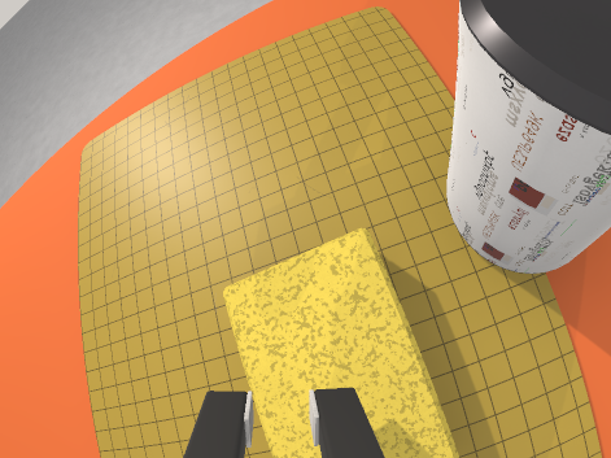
nearer the camera? the can @ (x=566, y=101) or the sponge @ (x=330, y=344)
can
what is distance of pixel (x=393, y=44) to the camera
(in cm) Just the number.
21.3
Not the pixel distance, the real one: how far is the sponge @ (x=330, y=344) from the can @ (x=566, y=101)? (in cm) Just the number.
11.0
In three-dimensional space, how far apart are pixel (x=393, y=44) and pixel (x=256, y=370)? (in cm) Just the number.
19.9
Is pixel (x=527, y=160) less than 10 cm out from the lens? (Y/N)
Y.
Camera-wise, pixel (x=288, y=184) or pixel (x=256, y=370), which is closer?
pixel (x=256, y=370)
